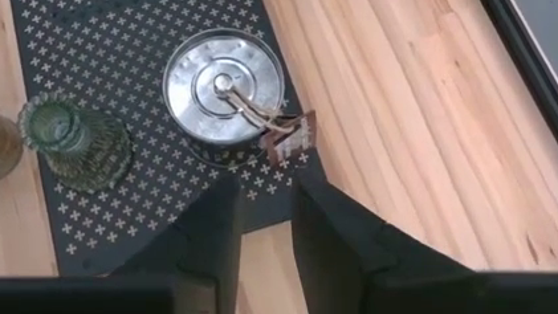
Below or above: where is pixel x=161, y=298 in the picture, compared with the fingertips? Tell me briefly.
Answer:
In the picture, pixel x=161, y=298 is below the fingertips.
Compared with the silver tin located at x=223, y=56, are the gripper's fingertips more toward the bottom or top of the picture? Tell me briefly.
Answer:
The gripper's fingertips are closer to the bottom edge than the silver tin located at x=223, y=56.
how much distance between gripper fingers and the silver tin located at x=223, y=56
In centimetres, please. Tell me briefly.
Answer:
Something like 17.6 centimeters.
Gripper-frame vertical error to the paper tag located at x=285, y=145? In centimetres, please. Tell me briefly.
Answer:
Move the gripper 5.8 centimeters down.
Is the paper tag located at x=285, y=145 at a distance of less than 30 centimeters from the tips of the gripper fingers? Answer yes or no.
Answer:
Yes
